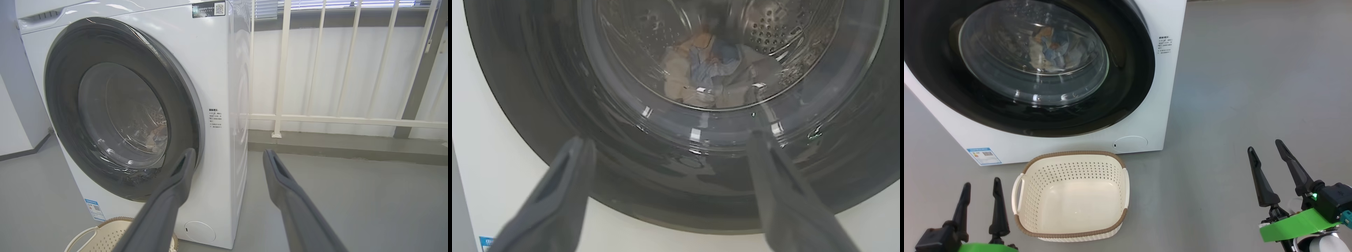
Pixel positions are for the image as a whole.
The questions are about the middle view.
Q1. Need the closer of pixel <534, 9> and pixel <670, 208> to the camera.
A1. pixel <534, 9>

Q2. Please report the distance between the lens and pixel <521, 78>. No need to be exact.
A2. 36 centimetres

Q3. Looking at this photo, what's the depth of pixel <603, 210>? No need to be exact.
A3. 50 centimetres

